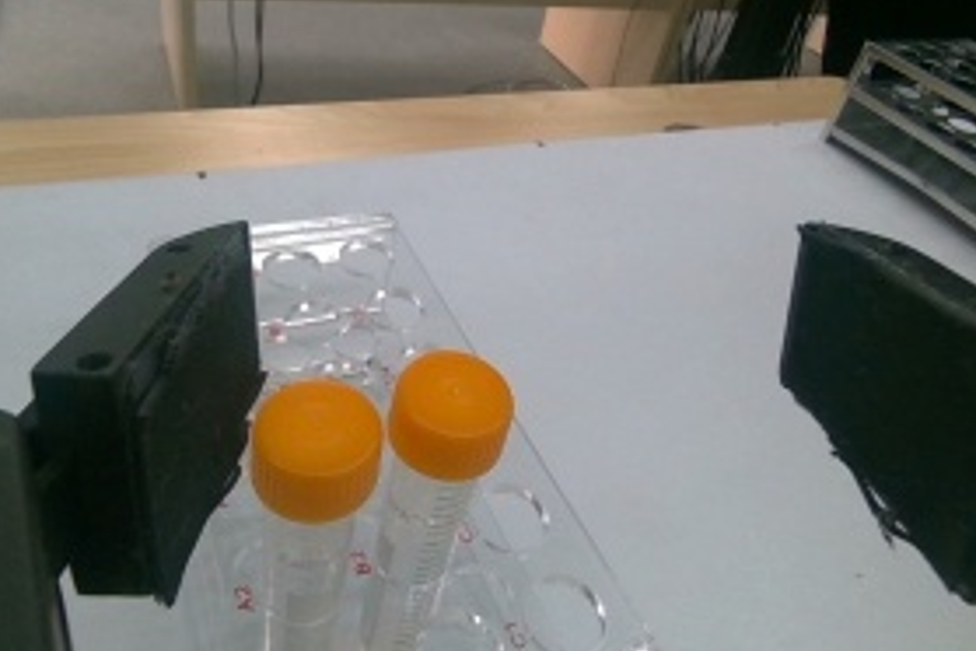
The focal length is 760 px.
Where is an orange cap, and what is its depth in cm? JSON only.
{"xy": [316, 425], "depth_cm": 12.0}
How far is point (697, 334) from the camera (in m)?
0.344
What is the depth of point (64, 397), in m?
0.065
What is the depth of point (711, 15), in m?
1.811
